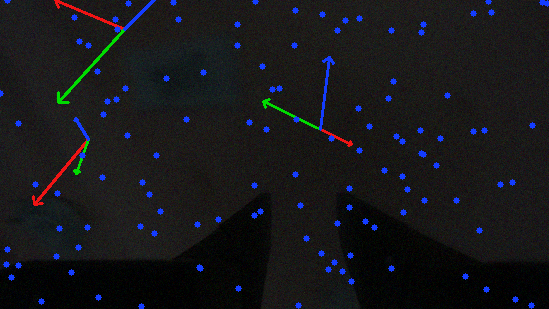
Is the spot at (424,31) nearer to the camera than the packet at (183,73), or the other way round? The spot at (424,31)
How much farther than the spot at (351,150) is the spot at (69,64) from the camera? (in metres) 0.035 meters
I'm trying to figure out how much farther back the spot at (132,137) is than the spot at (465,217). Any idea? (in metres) 0.039 meters
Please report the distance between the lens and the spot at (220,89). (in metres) 0.143 meters
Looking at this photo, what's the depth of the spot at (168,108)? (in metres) 0.152 meters
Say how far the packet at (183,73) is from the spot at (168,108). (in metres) 0.021 meters
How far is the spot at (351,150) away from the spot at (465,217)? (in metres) 0.058 meters
